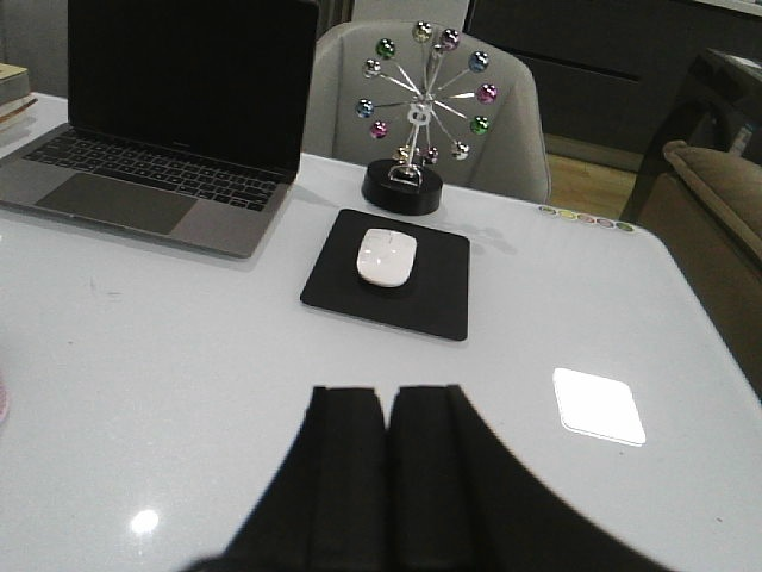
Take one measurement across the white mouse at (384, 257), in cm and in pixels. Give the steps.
Physical span ≈ 5.8 cm
Edges: (358, 251), (412, 264)
Span in pixels = √((412 - 358)² + (264 - 251)²) = 56 px
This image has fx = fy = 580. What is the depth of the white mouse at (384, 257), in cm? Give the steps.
Distance from the camera = focal length × physical span / span in pixels = 580 × 5.8 / 56 = 60.1 cm
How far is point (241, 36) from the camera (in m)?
0.701
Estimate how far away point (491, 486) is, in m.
0.082
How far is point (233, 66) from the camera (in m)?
0.716
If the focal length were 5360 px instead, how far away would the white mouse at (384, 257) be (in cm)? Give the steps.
Distance from the camera = focal length × physical span / span in pixels = 5360 × 5.8 / 56 = 555.1 cm
